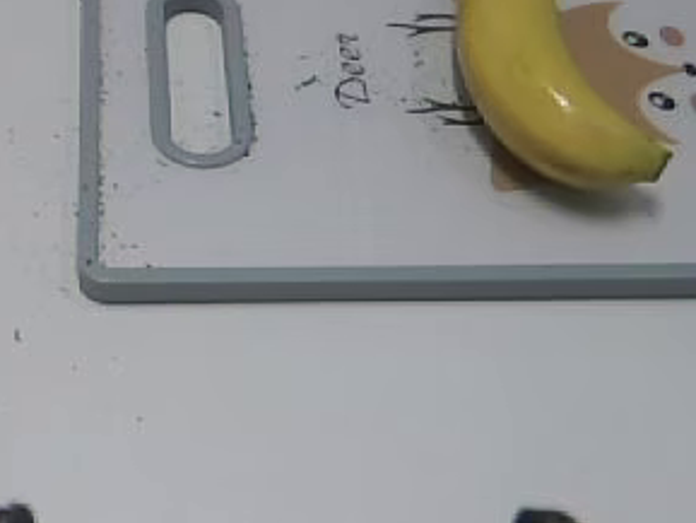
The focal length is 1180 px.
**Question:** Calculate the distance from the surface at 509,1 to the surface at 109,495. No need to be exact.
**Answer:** around 10 inches

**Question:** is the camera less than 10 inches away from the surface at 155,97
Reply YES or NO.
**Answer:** NO

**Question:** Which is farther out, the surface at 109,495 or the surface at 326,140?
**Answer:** the surface at 326,140

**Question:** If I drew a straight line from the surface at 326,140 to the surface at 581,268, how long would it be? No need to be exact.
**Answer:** around 4 inches

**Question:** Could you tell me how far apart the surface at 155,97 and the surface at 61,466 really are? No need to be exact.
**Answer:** around 7 inches

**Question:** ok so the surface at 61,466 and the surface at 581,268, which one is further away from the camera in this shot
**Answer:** the surface at 581,268

